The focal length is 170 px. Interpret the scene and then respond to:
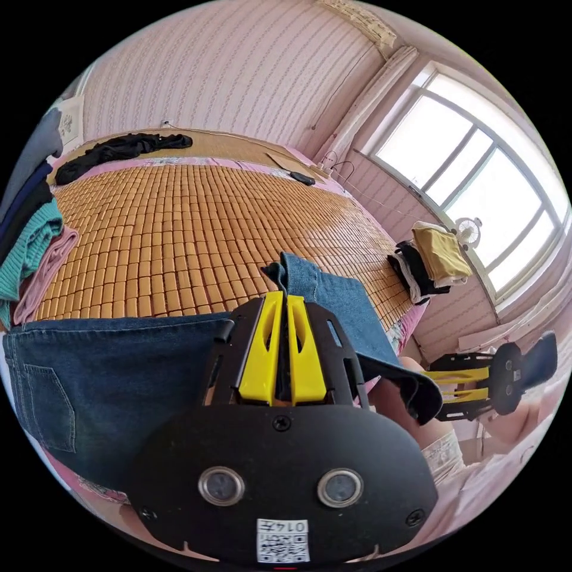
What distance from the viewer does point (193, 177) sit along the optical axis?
0.47 metres

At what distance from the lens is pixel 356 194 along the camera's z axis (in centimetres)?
161.9

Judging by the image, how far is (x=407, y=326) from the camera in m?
0.52

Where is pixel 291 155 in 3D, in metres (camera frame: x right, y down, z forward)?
(0.028, -1.221, 1.223)

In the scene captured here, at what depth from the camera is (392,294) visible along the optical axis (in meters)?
0.57

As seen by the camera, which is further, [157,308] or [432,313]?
[432,313]

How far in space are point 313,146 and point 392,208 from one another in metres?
1.21

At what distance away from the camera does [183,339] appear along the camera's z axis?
0.20 metres

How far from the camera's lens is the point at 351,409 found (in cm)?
4.9

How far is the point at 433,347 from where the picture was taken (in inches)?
50.40

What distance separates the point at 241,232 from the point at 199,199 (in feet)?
0.60

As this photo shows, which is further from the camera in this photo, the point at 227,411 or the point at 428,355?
the point at 428,355

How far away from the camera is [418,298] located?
0.61m

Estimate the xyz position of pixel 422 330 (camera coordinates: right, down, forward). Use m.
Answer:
(1.363, 0.393, 1.358)

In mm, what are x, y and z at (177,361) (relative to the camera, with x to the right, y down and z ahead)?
(-151, 95, 187)

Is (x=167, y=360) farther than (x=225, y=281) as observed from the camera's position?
No

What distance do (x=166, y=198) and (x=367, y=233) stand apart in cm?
90.5

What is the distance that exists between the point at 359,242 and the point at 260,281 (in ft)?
1.82

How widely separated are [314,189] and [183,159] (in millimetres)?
718

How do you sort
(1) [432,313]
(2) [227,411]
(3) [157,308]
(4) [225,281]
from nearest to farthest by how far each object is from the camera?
(2) [227,411]
(3) [157,308]
(4) [225,281]
(1) [432,313]

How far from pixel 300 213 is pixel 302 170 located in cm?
73.1

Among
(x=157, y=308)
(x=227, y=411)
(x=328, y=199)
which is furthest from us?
(x=328, y=199)

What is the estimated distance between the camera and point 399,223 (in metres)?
1.37
